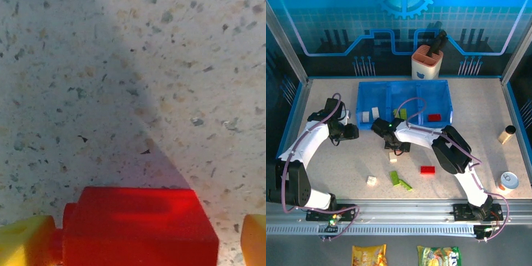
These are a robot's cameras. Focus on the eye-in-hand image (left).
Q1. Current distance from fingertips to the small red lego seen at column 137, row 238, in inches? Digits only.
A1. 1.0

